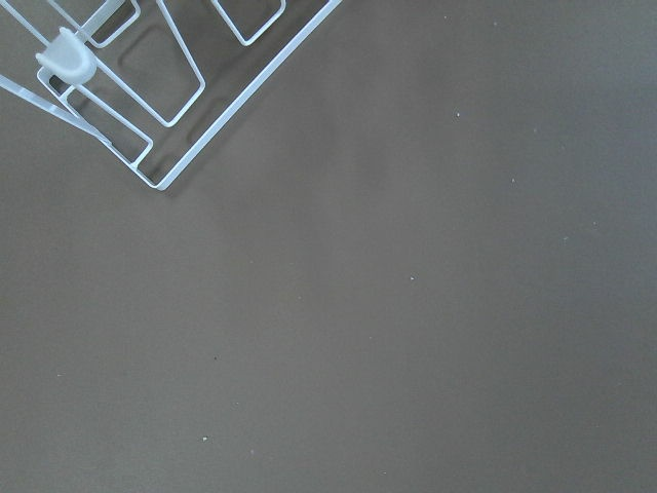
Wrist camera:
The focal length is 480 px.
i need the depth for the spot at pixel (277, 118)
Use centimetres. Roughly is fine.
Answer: About 37 cm from the camera.
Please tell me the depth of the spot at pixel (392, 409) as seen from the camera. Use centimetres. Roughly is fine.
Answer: Approximately 37 cm.
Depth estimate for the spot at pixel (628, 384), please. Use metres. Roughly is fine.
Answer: The depth is 0.36 m.
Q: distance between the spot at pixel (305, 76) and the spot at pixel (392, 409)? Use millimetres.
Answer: Best guess: 267 mm.
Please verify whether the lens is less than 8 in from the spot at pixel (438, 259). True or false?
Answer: False.
